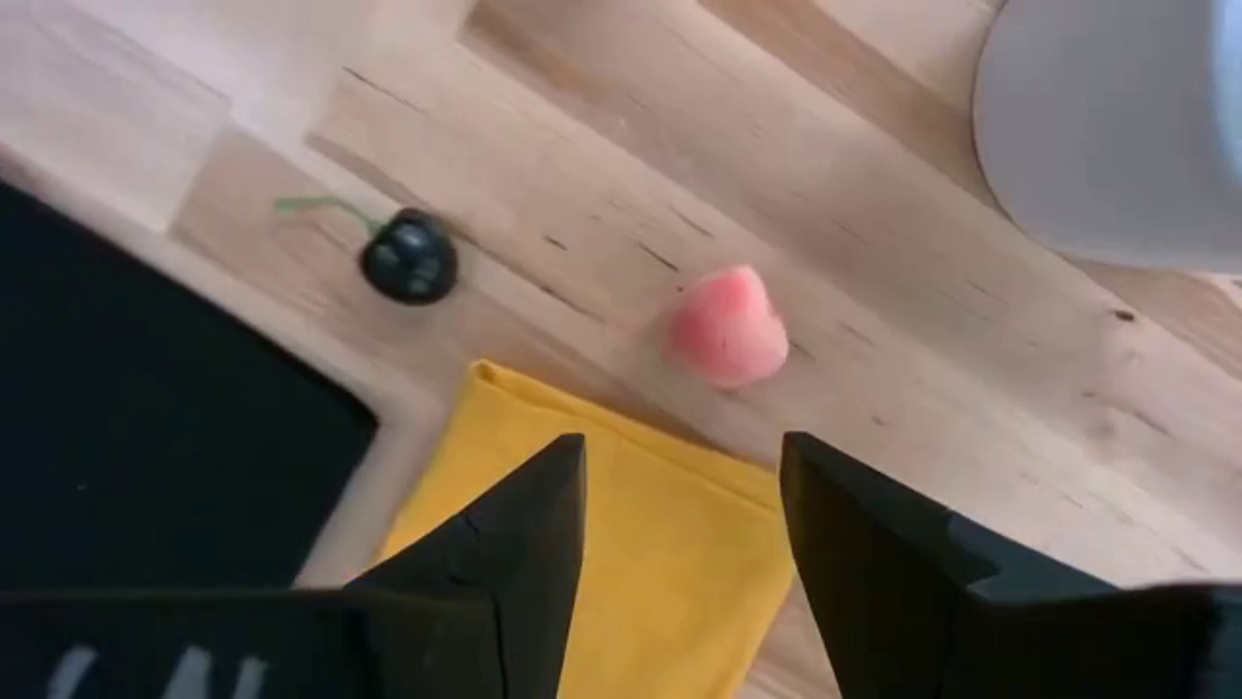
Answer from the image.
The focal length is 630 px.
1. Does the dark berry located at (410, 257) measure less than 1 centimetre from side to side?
nope
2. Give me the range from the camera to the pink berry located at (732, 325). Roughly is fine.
approximately 16 centimetres
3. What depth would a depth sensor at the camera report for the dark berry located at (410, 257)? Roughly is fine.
approximately 16 centimetres
